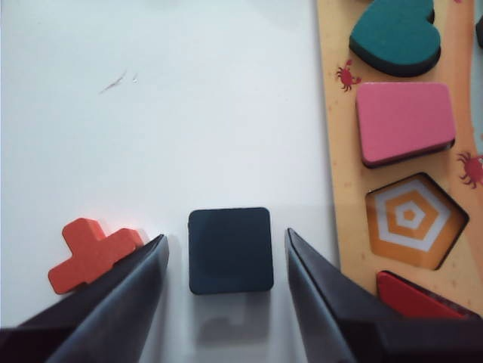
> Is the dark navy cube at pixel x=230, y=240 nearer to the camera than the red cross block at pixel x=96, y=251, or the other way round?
the dark navy cube
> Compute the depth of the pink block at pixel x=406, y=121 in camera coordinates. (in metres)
0.142 m
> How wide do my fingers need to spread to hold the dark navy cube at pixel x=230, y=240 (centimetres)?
2.7 cm
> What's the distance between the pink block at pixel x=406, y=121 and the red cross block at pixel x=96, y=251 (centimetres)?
13.7 cm
